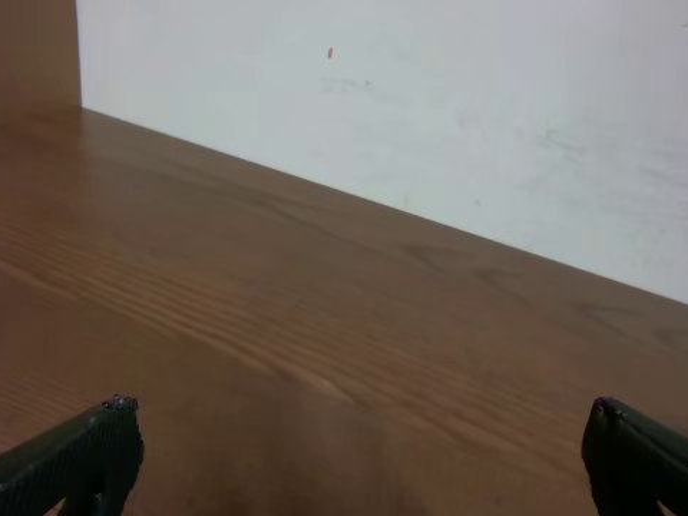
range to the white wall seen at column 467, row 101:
530 millimeters.
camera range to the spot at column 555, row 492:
299 millimeters.
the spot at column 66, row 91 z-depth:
629 millimeters.
